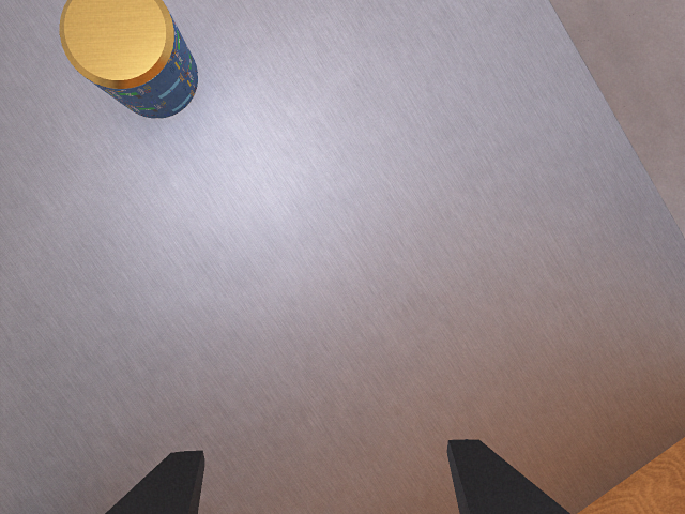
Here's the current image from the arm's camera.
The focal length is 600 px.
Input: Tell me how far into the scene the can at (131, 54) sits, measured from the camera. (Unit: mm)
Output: That's 353 millimetres.
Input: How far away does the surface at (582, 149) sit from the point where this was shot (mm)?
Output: That's 516 millimetres.
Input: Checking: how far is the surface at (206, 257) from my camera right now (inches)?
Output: Around 19.2 inches.
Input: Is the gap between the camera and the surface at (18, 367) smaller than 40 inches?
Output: Yes.
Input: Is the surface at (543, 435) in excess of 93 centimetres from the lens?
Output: No.
